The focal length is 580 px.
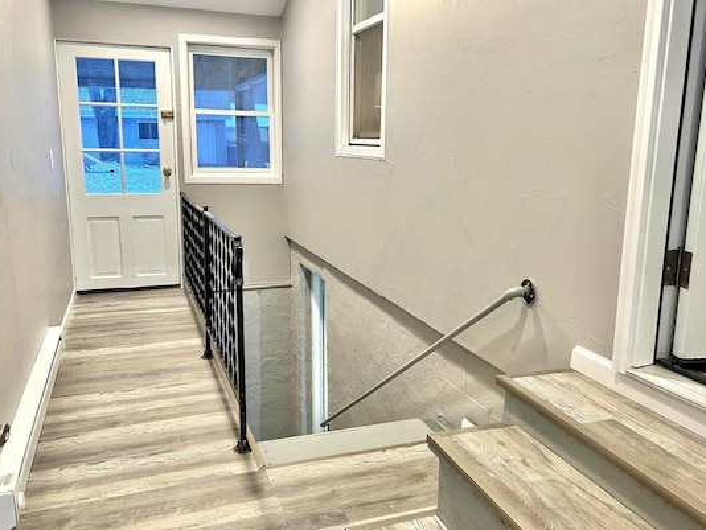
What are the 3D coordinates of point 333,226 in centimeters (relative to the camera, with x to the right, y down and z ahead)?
(-14, -27, 415)

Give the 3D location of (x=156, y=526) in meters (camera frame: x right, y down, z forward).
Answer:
(-0.65, 0.87, 1.93)

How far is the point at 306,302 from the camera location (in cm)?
527

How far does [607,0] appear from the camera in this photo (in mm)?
1637

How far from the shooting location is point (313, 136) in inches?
175

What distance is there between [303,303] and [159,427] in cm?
271

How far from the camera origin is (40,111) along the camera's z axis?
3456 mm

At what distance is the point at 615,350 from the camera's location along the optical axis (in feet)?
5.32

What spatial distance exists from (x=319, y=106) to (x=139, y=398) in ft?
8.01

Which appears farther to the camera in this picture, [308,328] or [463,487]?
[308,328]

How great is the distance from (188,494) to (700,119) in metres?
2.02

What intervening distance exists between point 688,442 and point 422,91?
193 cm

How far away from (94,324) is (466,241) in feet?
9.42

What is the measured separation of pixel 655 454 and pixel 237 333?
169cm

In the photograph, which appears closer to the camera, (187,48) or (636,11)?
(636,11)

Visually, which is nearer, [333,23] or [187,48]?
[333,23]

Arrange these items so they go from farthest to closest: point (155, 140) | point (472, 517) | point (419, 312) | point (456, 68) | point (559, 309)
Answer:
point (155, 140), point (419, 312), point (456, 68), point (559, 309), point (472, 517)

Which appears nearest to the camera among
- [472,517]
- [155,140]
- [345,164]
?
[472,517]

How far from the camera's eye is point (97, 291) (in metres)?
5.04

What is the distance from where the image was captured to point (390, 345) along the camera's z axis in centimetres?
339

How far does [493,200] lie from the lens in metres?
2.23

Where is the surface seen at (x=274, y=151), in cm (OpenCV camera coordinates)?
(-73, -106, 545)

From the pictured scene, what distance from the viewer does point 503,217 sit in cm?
218
